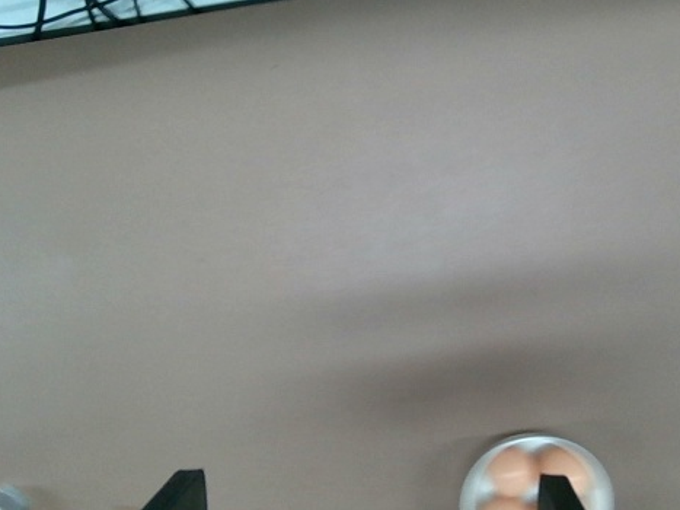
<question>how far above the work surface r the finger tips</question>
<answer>About 355 millimetres</answer>
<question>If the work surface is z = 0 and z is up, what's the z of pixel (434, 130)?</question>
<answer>About 0 millimetres</answer>
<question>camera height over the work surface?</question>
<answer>About 514 millimetres</answer>
